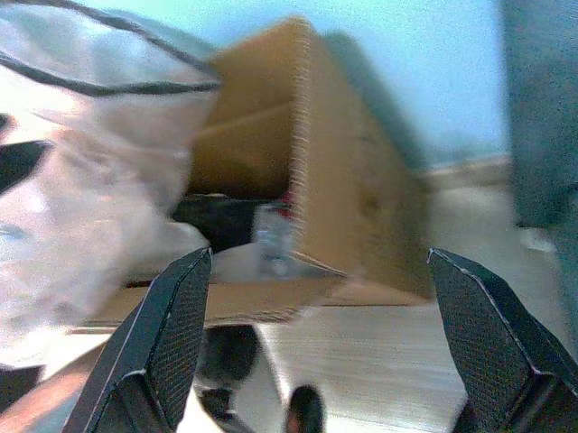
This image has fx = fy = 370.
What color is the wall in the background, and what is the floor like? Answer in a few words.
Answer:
Light blue wall, pale grey floor
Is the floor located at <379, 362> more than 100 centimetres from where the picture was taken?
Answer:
No
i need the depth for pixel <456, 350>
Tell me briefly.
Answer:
That's 9.6 centimetres.
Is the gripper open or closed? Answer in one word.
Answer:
Open
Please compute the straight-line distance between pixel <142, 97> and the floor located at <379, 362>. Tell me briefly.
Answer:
roughly 55.1 centimetres
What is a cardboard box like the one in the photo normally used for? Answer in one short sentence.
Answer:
It is used for storing or carrying things.
